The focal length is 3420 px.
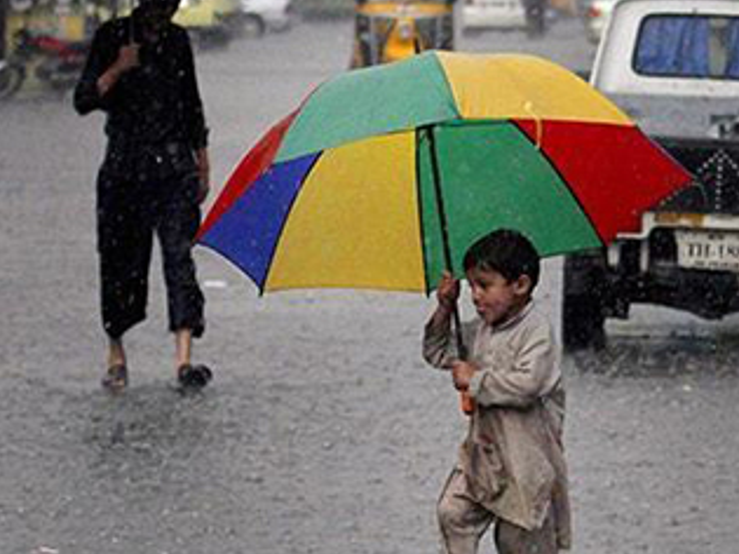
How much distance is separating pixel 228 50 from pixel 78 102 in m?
60.2

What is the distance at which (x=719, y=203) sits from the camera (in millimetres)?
16272

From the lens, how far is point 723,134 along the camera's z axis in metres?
16.8

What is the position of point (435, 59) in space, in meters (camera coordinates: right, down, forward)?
(0.16, -0.54, 8.49)

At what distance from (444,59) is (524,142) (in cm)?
30

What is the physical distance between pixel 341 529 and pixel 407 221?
240 cm

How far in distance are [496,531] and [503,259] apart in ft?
2.34

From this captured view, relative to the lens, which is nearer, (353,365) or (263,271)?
(263,271)

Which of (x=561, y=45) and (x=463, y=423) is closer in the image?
(x=463, y=423)

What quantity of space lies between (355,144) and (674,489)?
10.8ft

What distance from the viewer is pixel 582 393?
48.1 feet

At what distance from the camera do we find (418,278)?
8515 millimetres

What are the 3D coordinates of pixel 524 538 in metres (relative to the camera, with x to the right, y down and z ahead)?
(0.38, 0.64, 8.32)

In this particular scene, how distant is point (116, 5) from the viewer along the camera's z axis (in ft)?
201

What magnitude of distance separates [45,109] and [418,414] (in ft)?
106

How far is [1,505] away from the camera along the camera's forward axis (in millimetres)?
11237

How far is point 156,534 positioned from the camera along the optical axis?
418 inches

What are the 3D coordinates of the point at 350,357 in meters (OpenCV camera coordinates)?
(-0.09, 0.38, 16.16)

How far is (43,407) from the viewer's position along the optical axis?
13980 millimetres

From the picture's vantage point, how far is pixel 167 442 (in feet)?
42.2

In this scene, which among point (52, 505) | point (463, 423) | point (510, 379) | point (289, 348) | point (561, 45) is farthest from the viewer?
point (561, 45)

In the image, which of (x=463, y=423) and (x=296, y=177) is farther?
(x=463, y=423)

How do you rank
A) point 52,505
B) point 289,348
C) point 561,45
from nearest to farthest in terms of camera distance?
point 52,505
point 289,348
point 561,45
